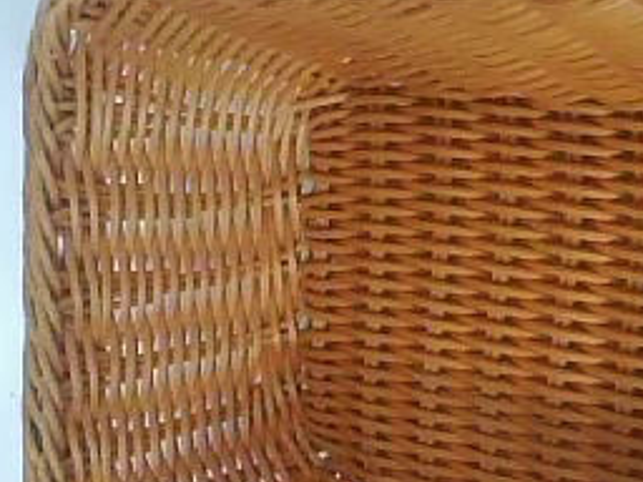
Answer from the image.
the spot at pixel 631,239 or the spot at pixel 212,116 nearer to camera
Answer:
spot at pixel 631,239
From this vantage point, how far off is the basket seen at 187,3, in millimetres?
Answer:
323
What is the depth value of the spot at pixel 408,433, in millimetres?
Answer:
366
